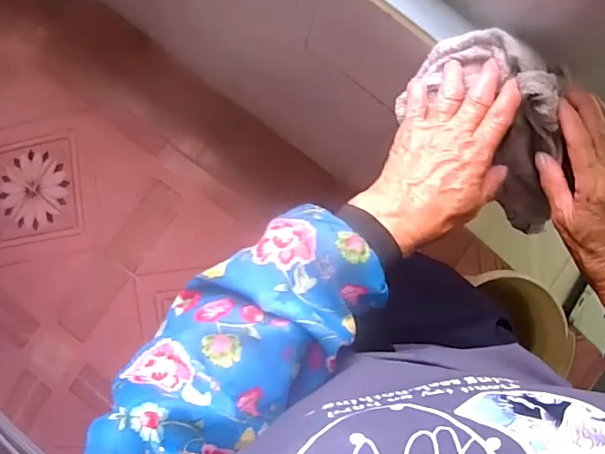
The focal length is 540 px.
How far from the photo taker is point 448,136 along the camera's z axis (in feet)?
1.280

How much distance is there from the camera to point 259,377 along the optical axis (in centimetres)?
30.6

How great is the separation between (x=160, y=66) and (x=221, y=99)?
16.3 centimetres

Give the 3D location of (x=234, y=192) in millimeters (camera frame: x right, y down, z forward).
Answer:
(-158, -80, 1247)

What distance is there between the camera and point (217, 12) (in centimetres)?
112.4

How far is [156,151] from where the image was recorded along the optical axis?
1.230 m

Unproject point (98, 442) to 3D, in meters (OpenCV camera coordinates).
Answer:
(-0.104, 0.107, 0.242)

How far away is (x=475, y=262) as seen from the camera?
4.036 feet

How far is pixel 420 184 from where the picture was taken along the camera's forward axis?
14.83 inches

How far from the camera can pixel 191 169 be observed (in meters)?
1.235

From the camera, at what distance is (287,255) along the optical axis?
33.0cm

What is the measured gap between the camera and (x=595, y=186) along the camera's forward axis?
36.9cm

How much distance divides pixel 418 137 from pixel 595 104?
0.153 meters

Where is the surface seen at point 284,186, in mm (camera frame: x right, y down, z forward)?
(-41, -94, 1246)
